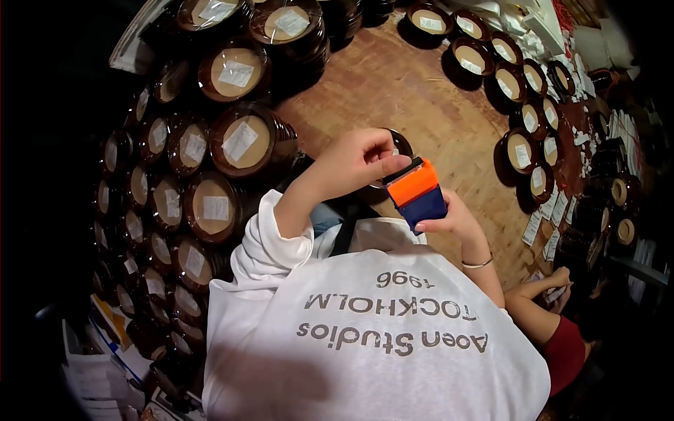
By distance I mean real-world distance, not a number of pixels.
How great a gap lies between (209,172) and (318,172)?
26.9cm

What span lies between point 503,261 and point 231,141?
0.884m

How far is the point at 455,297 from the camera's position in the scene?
22.6 cm

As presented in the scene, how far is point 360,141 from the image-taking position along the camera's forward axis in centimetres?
22.2

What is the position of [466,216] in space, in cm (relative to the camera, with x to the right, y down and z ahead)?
(17.5, 0.5, 28.3)

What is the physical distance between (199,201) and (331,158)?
0.343 m

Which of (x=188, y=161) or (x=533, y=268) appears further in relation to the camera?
(x=533, y=268)

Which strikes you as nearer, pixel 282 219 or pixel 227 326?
pixel 227 326

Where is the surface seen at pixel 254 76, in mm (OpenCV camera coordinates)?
(-184, -270, 335)

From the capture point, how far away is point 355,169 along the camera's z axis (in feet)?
0.723

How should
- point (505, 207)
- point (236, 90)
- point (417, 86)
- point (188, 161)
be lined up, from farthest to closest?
1. point (505, 207)
2. point (417, 86)
3. point (188, 161)
4. point (236, 90)

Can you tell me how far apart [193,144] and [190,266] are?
296 mm

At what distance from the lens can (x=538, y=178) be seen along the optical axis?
0.512 metres

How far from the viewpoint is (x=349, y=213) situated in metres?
0.550

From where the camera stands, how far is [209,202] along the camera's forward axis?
39.2cm

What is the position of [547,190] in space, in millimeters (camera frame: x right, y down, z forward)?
(667, -73, 483)

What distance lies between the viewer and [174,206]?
1.325ft

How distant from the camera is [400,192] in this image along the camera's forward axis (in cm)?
23.6

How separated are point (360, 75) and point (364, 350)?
62.5 cm

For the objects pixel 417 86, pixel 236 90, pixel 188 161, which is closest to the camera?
pixel 236 90

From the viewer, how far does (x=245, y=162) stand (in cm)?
37.4

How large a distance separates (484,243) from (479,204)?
34.5cm
